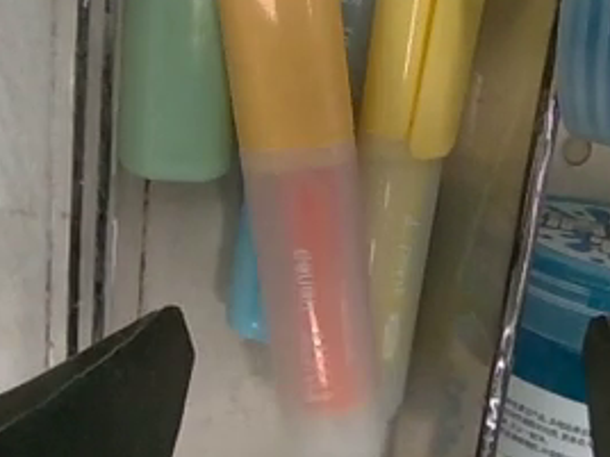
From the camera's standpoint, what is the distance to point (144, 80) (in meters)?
0.189

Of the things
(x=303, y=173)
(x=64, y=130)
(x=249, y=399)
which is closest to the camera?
(x=303, y=173)

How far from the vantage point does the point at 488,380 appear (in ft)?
0.591

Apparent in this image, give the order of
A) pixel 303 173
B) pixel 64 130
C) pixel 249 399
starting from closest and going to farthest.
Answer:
pixel 303 173
pixel 64 130
pixel 249 399

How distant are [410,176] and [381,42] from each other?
0.101 feet

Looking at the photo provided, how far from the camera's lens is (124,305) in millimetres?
221

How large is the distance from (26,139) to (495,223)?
10.4 centimetres

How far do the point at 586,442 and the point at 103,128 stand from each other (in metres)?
0.126

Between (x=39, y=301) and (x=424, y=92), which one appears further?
(x=39, y=301)

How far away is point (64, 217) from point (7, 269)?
0.018 m

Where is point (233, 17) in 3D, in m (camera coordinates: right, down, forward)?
(-0.013, -0.041, 0.175)

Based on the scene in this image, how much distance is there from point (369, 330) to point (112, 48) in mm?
86

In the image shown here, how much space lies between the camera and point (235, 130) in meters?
0.194

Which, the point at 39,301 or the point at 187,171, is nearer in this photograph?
the point at 187,171

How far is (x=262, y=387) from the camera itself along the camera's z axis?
9.23 inches

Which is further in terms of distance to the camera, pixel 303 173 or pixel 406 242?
pixel 406 242

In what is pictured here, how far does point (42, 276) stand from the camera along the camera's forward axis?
21.6cm

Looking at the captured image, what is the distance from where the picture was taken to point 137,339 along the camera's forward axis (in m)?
0.133

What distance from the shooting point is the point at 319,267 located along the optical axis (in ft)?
0.645

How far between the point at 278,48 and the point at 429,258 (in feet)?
0.230

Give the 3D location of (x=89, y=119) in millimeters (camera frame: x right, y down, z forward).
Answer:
(-47, -24, 206)

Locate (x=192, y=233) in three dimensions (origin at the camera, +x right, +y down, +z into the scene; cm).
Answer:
(-2.6, 0.1, 21.8)

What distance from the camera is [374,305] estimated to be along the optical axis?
0.212 metres
